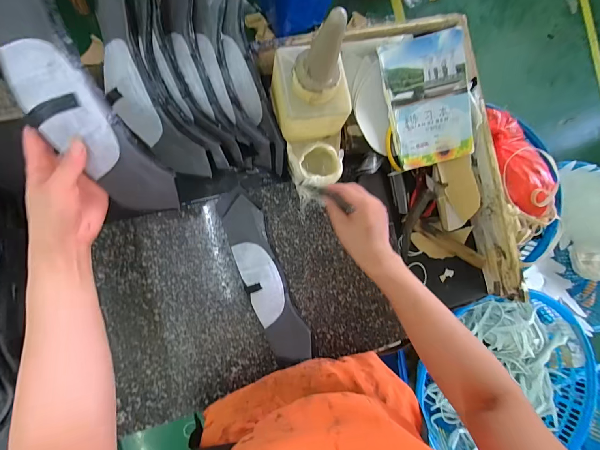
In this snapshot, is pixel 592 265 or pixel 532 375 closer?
pixel 532 375

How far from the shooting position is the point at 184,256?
21.06 inches

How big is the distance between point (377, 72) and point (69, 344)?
558mm

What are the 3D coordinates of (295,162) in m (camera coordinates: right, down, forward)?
(-0.007, -0.106, 0.530)

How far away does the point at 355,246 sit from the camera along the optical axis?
16.04 inches

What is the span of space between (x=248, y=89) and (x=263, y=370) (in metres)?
0.469

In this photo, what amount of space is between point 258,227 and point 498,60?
1597mm

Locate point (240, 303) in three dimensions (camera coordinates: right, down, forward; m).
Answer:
(-0.103, 0.138, 0.550)

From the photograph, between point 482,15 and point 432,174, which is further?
point 482,15

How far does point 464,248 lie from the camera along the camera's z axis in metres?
0.611

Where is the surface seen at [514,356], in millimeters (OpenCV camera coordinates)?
(580, 355, 847)

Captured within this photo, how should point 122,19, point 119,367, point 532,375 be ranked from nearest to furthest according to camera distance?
point 122,19, point 119,367, point 532,375

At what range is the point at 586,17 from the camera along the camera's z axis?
4.805ft

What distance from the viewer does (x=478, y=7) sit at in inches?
52.78

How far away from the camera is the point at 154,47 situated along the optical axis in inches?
16.38

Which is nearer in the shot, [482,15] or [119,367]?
[119,367]

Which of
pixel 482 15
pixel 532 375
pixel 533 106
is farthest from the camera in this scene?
pixel 533 106

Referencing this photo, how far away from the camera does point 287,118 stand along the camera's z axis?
1.567ft

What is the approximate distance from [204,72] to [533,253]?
2.888ft

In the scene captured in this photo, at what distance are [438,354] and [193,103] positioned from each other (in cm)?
46.5

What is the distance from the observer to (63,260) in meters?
0.317

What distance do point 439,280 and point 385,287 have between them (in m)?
0.287

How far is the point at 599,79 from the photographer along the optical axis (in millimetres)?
1437
